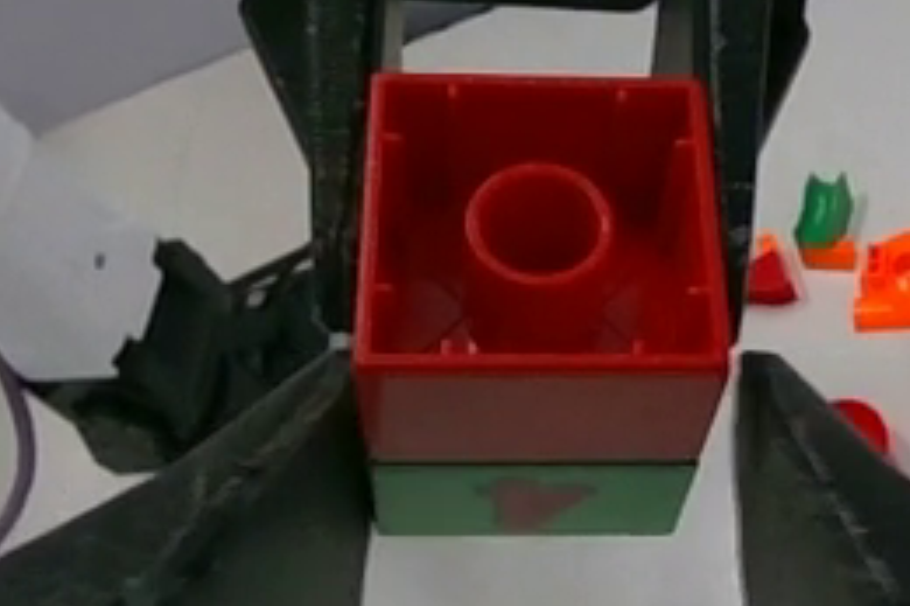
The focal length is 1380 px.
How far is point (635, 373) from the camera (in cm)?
11.9
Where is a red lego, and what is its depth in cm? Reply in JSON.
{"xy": [540, 274], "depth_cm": 13.0}
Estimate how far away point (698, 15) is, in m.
0.15
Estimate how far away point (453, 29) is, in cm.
81.0
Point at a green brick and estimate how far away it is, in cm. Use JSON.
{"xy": [414, 495], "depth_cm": 13.9}
